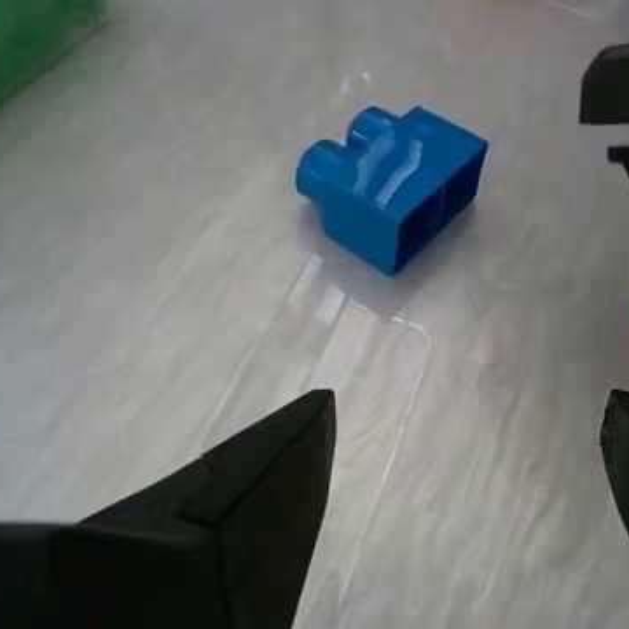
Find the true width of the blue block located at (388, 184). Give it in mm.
67 millimeters
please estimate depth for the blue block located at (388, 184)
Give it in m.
0.210 meters
